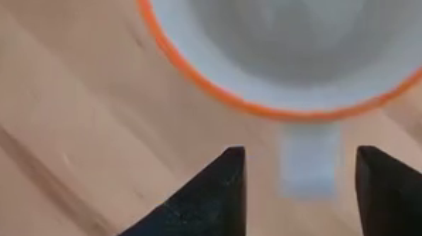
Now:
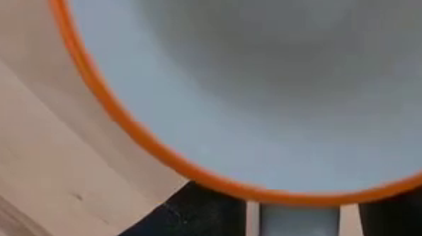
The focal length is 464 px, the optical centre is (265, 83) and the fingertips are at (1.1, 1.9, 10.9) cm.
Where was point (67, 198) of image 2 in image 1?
[130, 196]
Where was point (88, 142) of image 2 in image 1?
[148, 146]
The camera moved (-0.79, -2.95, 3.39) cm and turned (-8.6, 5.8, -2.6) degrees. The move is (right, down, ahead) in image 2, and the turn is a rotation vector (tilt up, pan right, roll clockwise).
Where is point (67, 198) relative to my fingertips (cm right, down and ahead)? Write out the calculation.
Same point in image 1: (130, 196)
Lens distortion: small
Corrected for the turn = (130, 196) rotated by (8.6, -5.8, 2.6) degrees = (78, 120)
Shift in y = 120 - 198 = -78 px
Pixels from centre = 120 - 83 = 37 px
Depth = (focal length · move down - pixels from centre · move ahead) / shift = (464 · (-2.95) - 37 · 3.39) / (-78) = (-1368.8 - 125.43) / (-78) = -1494.23 / (-78) = 19.2 cm
Right of the camera = (x - centre x) · depth / focal length = (67 - 265) · 19.2 / 464 = -8.2 cm
Down from the camera = (y - centre y) · depth / focal length = (198 - 83) · 19.2 / 464 = 4.8 cm
From the fingertips = (right, down, depth) - fingertips = (-8.2, 4.8, 19.2) - (1.1, 1.9, 10.9) = (-9.3, 2.9, 8.3) cm
Is that point where the fingertips would close? no
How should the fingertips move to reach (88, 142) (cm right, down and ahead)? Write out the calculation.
Same point in image 1: (148, 146)
Lens distortion: small
Corrected for the turn = (148, 146) rotated by (8.6, -5.8, 2.6) degrees = (96, 70)
Shift in y = 70 - 142 = -72 px
Pixels from centre = 70 - 83 = -13 px
Depth = (focal length · move down - pixels from centre · move ahead) / shift = (464 · (-2.95) - (-13) · 3.39) / (-72) = (-1368.8 - (-44.07)) / (-72) = -1324.73 / (-72) = 18.4 cm
Right of the camera = (x - centre x) · depth / focal length = (88 - 265) · 18.4 / 464 = -7.0 cm
Down from the camera = (y - centre y) · depth / focal length = (142 - 83) · 18.4 / 464 = 2.3 cm
From the fingertips = (right, down, depth) - fingertips = (-7.0, 2.3, 18.4) - (1.1, 1.9, 10.9) = (-8.1, 0.4, 7.5) cm
Is that point where the fingertips would close? no
